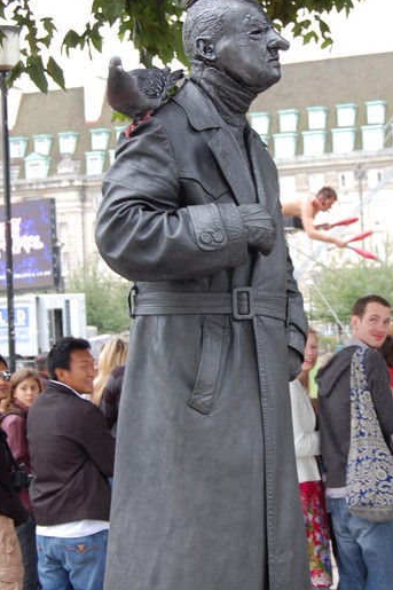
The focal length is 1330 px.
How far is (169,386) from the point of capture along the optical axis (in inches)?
133

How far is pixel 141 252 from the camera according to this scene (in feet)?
10.9

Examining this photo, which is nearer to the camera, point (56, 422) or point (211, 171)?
point (211, 171)

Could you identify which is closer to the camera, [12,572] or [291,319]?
[291,319]

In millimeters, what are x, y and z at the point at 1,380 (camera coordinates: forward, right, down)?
(8420, -1220, 538)

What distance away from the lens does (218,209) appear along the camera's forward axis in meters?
3.39

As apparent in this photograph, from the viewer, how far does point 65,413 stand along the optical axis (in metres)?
7.15

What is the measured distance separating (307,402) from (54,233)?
104 ft

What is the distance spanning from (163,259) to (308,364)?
486cm

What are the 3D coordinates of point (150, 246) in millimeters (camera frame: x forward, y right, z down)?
(3315, -114, -119)

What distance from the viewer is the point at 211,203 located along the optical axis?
346cm

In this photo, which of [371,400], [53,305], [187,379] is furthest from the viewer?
[53,305]

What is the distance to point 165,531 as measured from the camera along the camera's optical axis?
3332 millimetres

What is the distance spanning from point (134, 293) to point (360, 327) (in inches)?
151

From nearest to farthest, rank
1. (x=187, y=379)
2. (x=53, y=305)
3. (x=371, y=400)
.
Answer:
1. (x=187, y=379)
2. (x=371, y=400)
3. (x=53, y=305)

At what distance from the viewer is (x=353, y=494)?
6.73 m

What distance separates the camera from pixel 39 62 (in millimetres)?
8331

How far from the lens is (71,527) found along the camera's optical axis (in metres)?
6.96

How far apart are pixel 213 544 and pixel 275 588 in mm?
202

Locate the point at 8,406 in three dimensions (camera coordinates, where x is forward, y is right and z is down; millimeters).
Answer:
(8823, -1233, 729)

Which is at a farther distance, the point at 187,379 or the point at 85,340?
the point at 85,340

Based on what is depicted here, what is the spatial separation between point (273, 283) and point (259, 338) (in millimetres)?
182

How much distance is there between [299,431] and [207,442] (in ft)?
12.5
